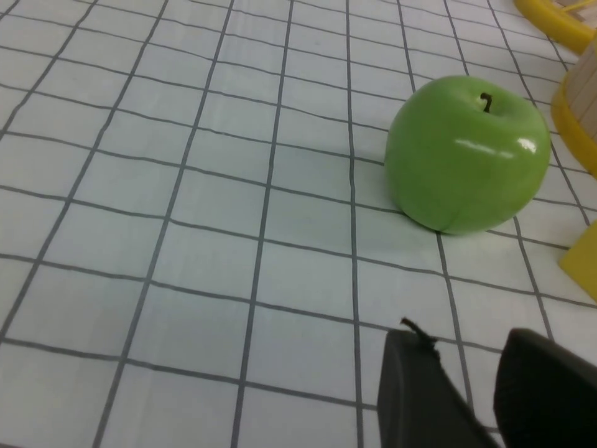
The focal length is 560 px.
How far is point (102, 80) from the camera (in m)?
0.341
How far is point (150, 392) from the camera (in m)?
0.212
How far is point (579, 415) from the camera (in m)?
0.089
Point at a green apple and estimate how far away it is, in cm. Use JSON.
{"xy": [467, 145], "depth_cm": 25.9}
